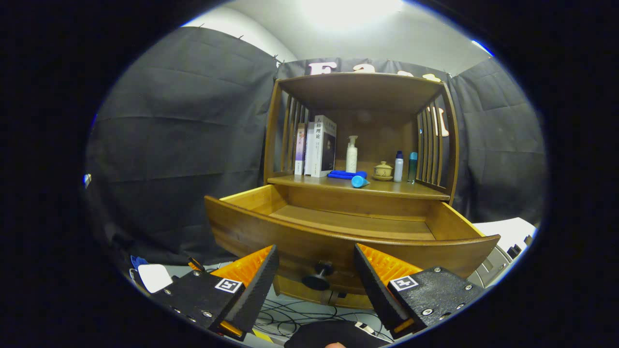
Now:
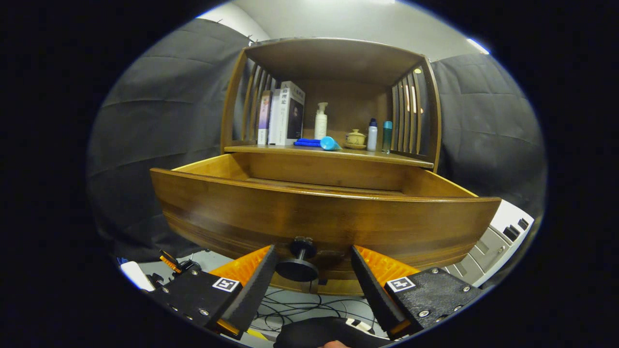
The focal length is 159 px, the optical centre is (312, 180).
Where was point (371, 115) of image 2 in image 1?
[398, 145]
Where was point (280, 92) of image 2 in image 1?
[314, 125]
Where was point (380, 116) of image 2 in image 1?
[407, 146]
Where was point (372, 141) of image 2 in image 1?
[398, 173]
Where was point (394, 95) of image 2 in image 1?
[419, 124]
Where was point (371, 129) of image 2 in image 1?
[397, 161]
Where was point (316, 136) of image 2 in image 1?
[347, 168]
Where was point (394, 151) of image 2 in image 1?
[418, 181]
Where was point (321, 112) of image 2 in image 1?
[352, 145]
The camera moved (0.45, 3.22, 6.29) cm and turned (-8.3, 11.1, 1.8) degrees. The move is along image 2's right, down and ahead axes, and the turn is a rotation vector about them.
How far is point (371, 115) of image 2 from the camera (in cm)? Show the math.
Same point in image 1: (398, 145)
Lens distortion: too large to triangulate
Depth ~ 59.3 cm
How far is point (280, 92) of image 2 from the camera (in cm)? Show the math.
Same point in image 1: (314, 125)
Lens distortion: too large to triangulate
Depth ~ 45.8 cm
